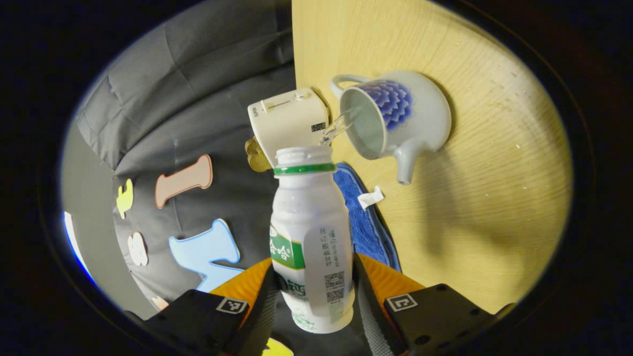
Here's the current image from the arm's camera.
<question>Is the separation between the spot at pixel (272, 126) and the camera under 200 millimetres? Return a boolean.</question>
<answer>false</answer>
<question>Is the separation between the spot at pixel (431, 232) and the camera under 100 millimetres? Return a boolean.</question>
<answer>false</answer>
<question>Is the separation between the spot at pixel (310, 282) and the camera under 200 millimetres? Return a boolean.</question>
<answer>true</answer>
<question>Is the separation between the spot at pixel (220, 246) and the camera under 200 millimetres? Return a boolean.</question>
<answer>false</answer>
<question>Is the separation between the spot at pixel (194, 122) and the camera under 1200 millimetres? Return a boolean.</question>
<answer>true</answer>
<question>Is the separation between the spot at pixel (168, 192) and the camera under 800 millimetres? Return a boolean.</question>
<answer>true</answer>
